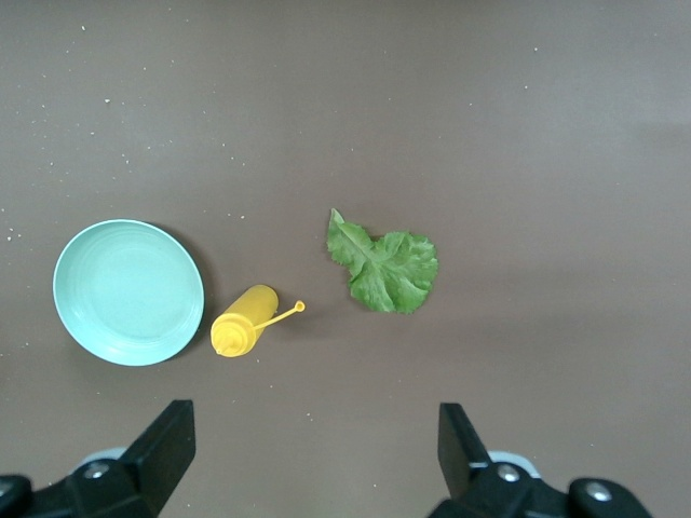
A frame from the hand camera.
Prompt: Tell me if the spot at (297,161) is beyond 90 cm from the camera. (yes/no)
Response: No.

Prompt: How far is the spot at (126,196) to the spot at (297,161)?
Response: 23.1 cm.

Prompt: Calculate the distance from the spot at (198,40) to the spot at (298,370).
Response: 45.2 cm.

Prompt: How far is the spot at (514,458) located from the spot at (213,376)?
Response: 44.3 cm.

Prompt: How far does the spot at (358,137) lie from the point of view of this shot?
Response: 53.6 cm.

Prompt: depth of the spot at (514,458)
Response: 58.8 cm.

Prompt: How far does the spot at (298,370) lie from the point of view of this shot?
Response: 59.0 cm.

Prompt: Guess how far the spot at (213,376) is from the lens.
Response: 59.1 cm.

